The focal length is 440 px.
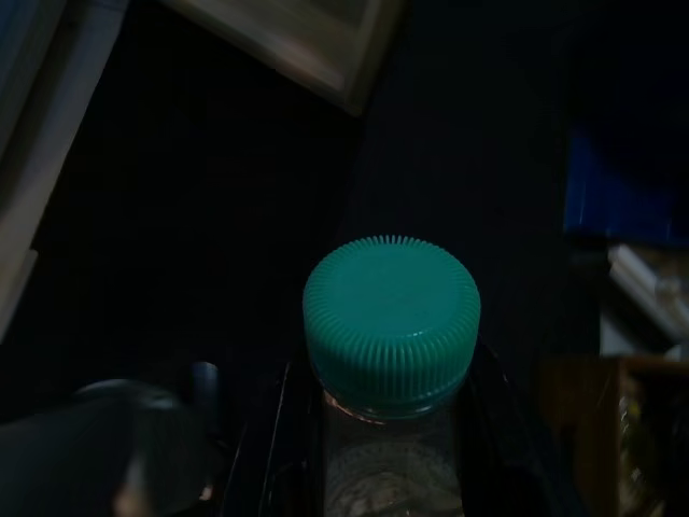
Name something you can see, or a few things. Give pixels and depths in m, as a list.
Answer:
- bottle (389, 322): 0.066 m

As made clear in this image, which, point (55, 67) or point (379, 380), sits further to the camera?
point (55, 67)

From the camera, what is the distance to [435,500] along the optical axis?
0.089m

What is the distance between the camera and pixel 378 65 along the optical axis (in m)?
0.622

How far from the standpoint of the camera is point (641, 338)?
59.8cm

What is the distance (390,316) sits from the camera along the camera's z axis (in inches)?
2.62

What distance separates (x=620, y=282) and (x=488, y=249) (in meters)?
0.185

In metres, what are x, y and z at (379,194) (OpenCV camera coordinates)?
(0.051, -0.088, 0.628)

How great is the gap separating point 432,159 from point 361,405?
0.605 meters

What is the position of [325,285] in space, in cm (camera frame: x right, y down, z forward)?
(-0.3, 0.5, 7.2)

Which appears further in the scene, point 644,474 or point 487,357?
point 644,474

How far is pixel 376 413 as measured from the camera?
0.235 ft

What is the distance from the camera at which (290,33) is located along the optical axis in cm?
59.7

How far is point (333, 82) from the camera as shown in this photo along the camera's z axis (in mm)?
597

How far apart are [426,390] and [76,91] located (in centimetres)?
75.1

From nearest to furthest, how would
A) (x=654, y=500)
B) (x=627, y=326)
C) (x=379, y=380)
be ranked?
(x=379, y=380)
(x=654, y=500)
(x=627, y=326)

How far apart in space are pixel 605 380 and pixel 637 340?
0.578ft

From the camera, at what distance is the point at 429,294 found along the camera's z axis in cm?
7.0
